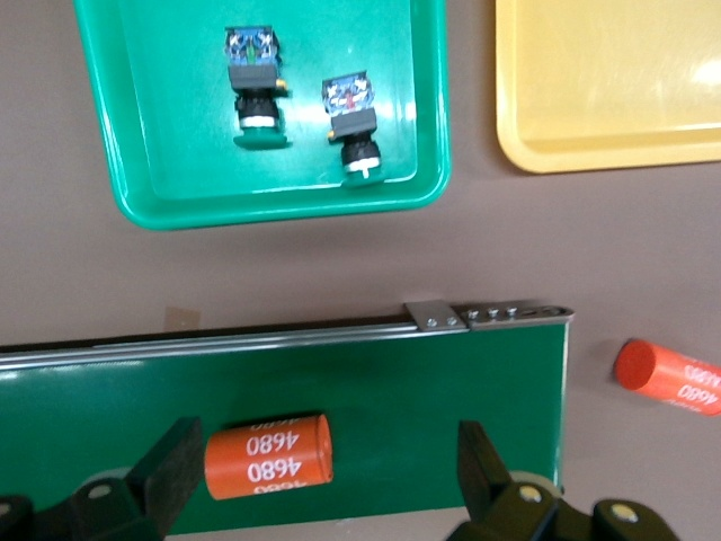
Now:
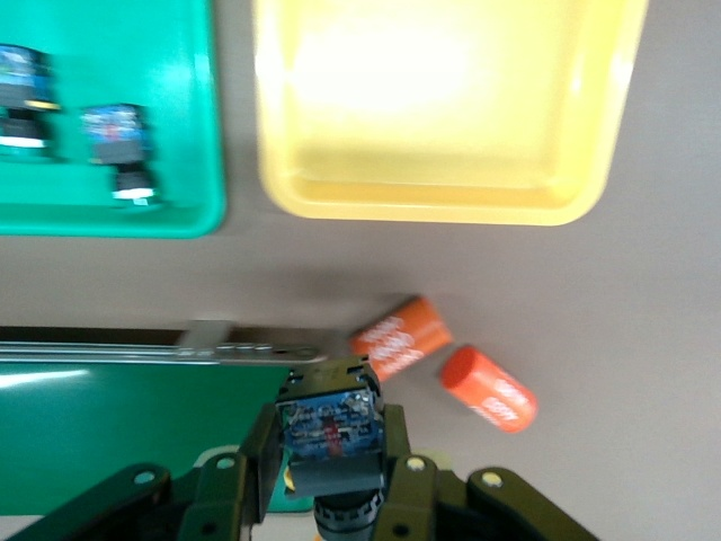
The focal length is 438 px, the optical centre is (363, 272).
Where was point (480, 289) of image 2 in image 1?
[694, 238]
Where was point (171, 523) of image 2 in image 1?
on the gripper
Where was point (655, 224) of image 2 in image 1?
out of view
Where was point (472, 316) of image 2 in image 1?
[686, 268]
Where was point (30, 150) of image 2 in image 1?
[267, 130]
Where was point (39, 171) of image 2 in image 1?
[258, 159]
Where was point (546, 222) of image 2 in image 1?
out of view
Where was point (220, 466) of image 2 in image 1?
on the gripper
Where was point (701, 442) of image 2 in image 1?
out of view
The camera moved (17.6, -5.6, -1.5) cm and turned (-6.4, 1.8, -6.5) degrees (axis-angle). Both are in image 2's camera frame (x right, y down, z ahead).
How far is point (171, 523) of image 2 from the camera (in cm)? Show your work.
Match in image 1: it moves with the camera, so can't triangulate
Depth ~ 10.4 cm
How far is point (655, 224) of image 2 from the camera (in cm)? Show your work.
Match in image 1: out of view, so can't triangulate
Depth ~ 38.7 cm
